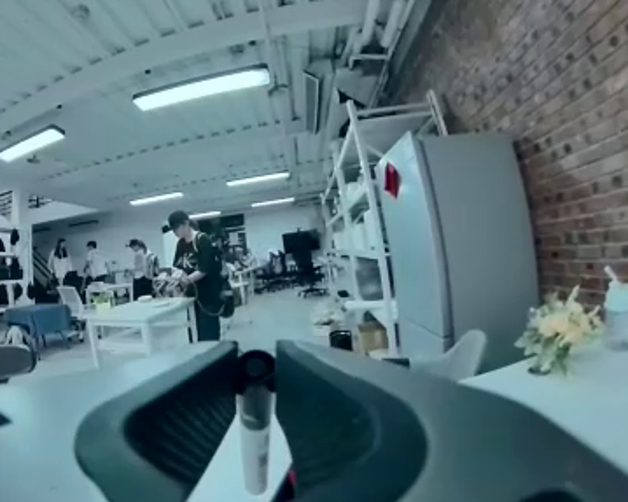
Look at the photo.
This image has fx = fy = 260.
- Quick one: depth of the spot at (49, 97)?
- 1.43 m.
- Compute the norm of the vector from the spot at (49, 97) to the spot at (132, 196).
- 2.62 m.
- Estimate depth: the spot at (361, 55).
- 1.83 m.
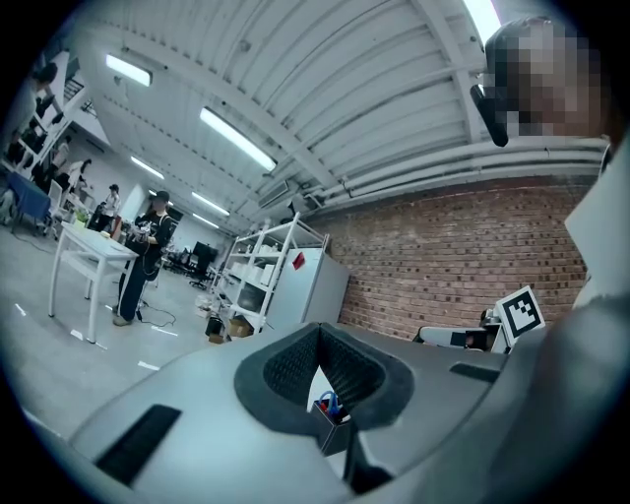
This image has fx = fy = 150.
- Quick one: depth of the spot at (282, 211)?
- 3.20 m.
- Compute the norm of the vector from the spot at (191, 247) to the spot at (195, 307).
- 2.70 m.
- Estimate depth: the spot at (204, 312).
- 2.31 m.
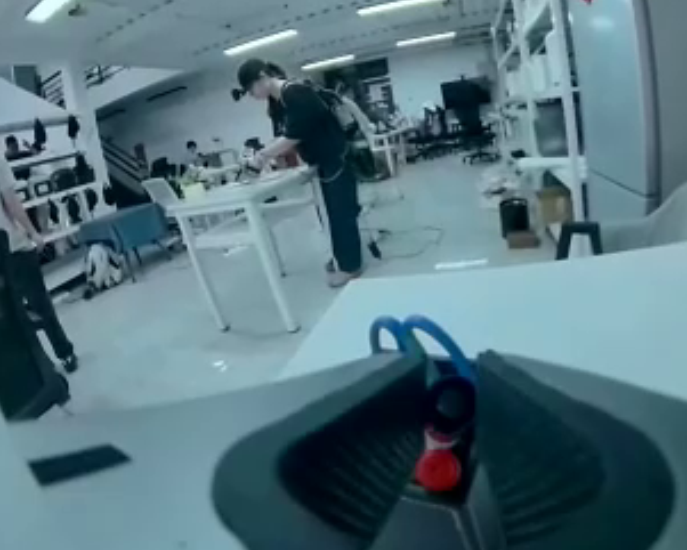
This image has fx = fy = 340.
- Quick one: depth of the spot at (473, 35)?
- 3.39 m.
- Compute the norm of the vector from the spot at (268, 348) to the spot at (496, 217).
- 2.04 m.
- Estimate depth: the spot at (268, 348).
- 2.00 m.
